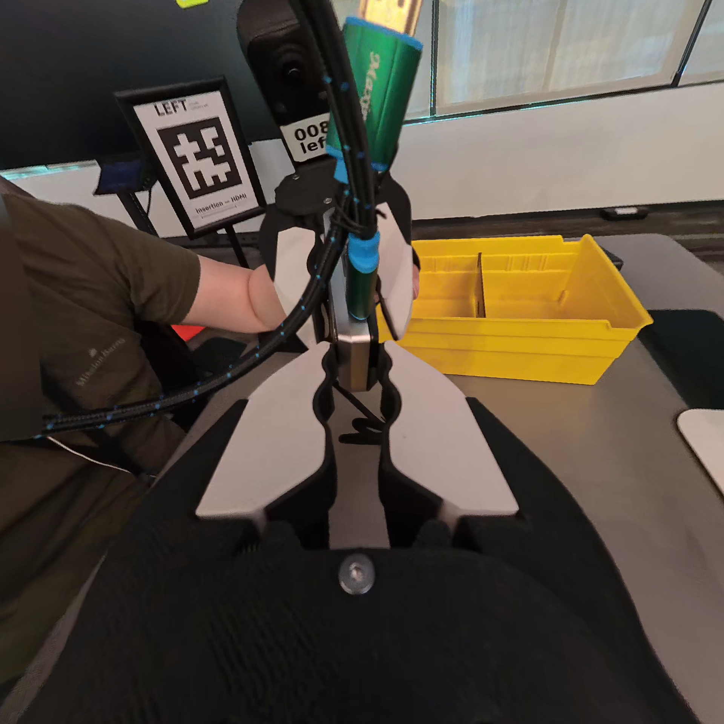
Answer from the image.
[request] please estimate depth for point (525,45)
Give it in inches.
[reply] Roughly 78.1 inches from the viewpoint.
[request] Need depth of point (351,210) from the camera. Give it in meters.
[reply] It's about 0.089 meters away.
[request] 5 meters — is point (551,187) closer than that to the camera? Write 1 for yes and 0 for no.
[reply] 1
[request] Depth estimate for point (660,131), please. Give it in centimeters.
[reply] 211.1 centimeters.
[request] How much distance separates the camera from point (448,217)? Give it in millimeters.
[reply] I'd estimate 2690 millimeters.
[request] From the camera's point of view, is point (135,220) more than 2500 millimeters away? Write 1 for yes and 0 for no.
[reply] 0
